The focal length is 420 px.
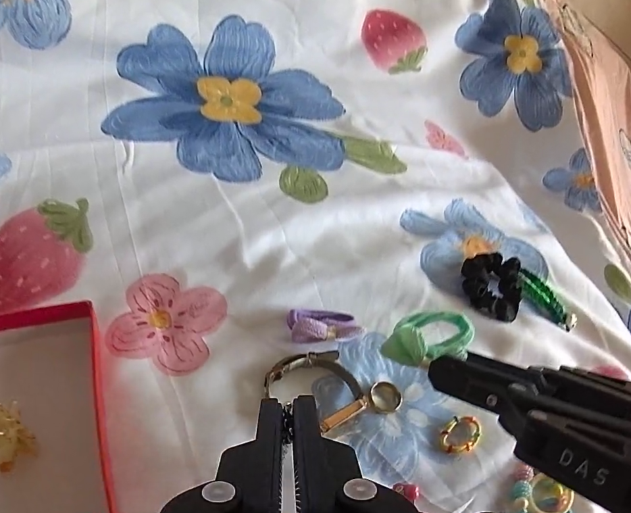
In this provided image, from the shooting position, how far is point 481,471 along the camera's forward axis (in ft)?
0.761

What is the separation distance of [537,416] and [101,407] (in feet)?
0.674

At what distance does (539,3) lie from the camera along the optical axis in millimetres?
621

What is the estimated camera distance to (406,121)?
1.835 ft

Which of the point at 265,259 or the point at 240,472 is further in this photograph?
the point at 265,259

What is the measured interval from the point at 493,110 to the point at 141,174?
565mm

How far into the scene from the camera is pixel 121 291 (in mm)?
269

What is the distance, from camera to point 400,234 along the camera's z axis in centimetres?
38.6

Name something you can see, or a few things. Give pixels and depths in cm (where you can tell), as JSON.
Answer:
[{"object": "yellow clip", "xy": [3, 436], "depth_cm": 15.7}, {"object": "bangle watch", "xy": [314, 375]}, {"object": "purple hair tie", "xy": [321, 324]}]

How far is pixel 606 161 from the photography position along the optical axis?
0.639 metres

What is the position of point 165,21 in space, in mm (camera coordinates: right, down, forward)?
(-166, -279, 409)

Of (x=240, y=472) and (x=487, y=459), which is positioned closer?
(x=240, y=472)

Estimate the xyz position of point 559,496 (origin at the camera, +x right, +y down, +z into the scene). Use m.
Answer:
(0.173, 0.158, 0.218)

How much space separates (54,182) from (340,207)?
263 mm

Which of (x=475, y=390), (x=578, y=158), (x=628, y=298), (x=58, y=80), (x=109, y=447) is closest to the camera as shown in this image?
(x=475, y=390)

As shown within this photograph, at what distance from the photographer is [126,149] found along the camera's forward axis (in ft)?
1.208

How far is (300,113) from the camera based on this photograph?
0.486 m

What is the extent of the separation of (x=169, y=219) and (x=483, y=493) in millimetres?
304
